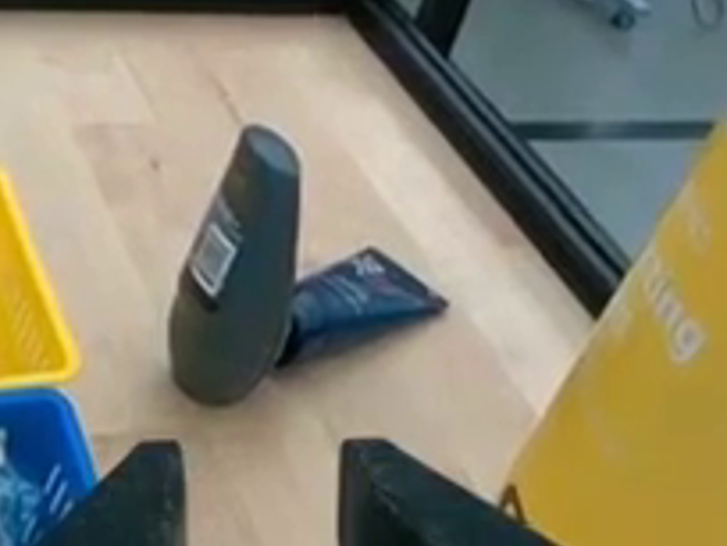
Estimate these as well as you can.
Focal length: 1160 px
[request] Does the gap between the lens and the point at x=343, y=287 exceed 25 cm?
[reply] yes
[request] What's the z-distance of the point at x=294, y=101 from the camera, in centimeters? Answer in a sentence.
[reply] The camera is separated from the point at x=294, y=101 by 63.8 cm.
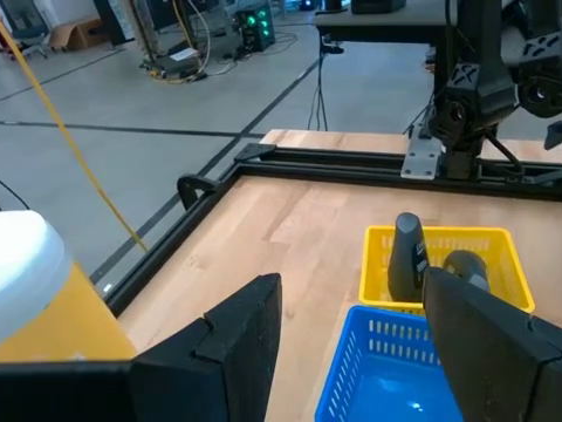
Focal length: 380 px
[request] Does the gap between the lens and the point at x=353, y=264 exceed 20 cm?
[reply] yes
[request] What's the z-distance of the point at x=98, y=236 from the camera, in centimeters? Answer in a sentence.
[reply] The camera is separated from the point at x=98, y=236 by 211.1 cm.
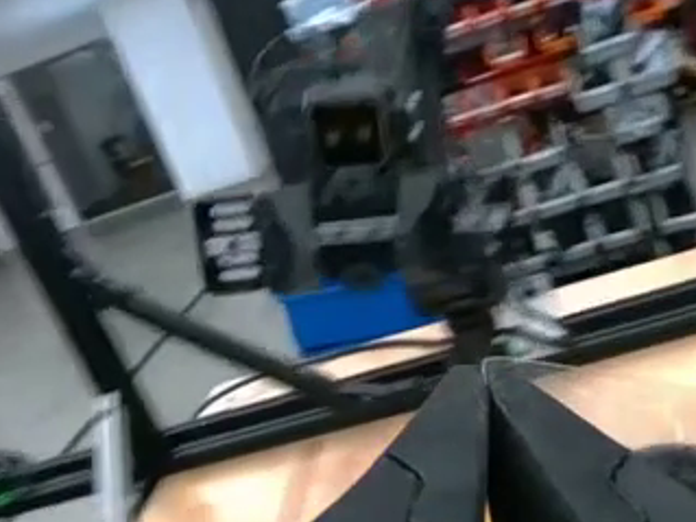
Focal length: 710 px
[request] Does the gap between the lens and the point at x=356, y=143 exceed 87 cm?
[reply] no
[request] What's the z-distance of the point at x=138, y=472 from the camera, in centimeters? Answer in a sentence.
[reply] The camera is separated from the point at x=138, y=472 by 74.0 cm.
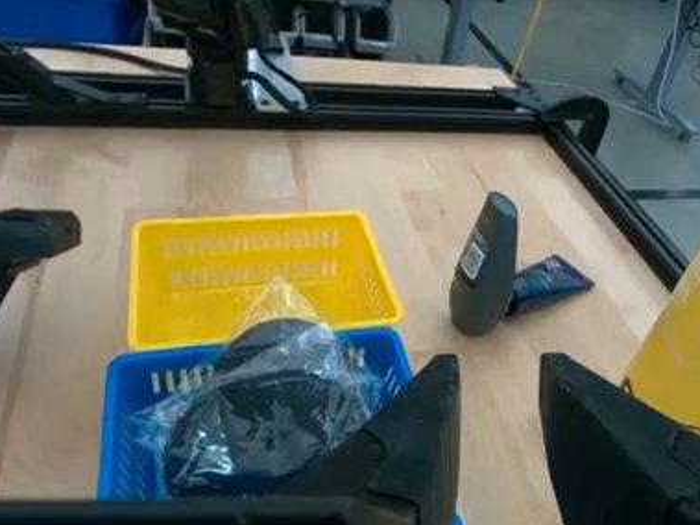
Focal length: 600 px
[request] Does the gap between the lens and the point at x=455, y=71 exceed 50 cm?
[reply] yes
[request] What's the z-distance of the point at x=165, y=207 from the camera, in centimeters? Answer in a sentence.
[reply] The camera is separated from the point at x=165, y=207 by 51.4 cm.
